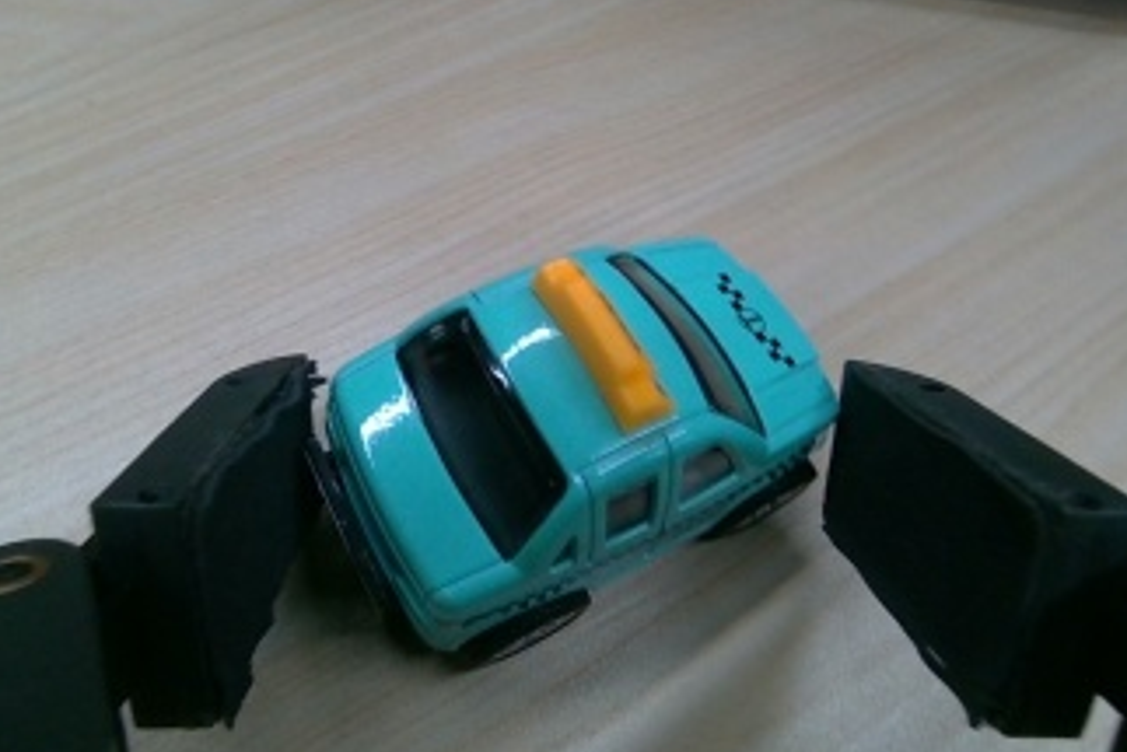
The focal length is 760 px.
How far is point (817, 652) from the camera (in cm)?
10.1
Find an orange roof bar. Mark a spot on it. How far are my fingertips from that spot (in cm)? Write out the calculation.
Where the fingertips would meet: pixel (576, 414), depth ≈ 11.2 cm
Orange roof bar: pixel (624, 372), depth ≈ 7.5 cm
Forward = object depth - fingertip depth = 7.5 - 11.2 = -3.7 cm
Right of the fingertips ≈ 0.1 cm
Down from the fingertips ≈ -0.6 cm
Total distance = √(forward² + right² + down²) = √((-3.7)² + 0.1² + (-0.6)²) = 3.7 cm
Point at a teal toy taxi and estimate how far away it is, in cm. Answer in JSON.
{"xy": [582, 424], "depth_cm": 7.5}
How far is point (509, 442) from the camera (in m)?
0.078
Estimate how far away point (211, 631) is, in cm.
6.5
